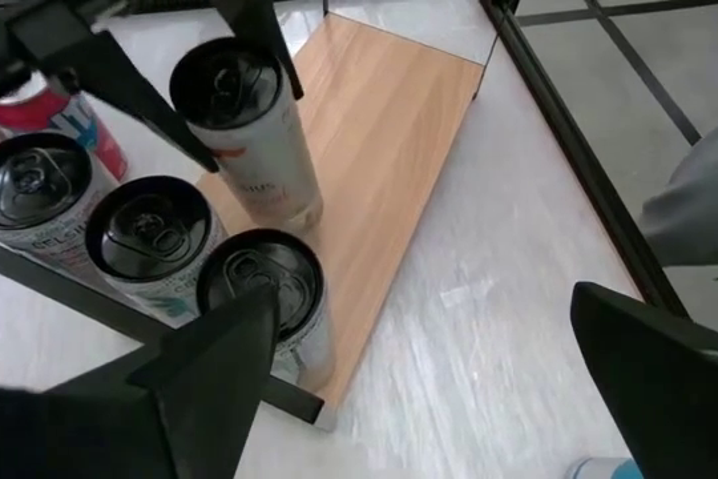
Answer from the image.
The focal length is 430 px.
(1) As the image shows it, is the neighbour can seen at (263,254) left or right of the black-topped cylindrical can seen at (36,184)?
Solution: right
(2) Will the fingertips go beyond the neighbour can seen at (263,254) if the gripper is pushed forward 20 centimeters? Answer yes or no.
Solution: yes
